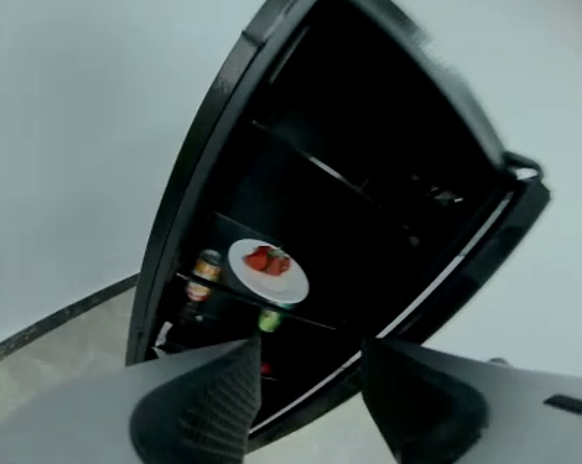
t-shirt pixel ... no t-shirt visible
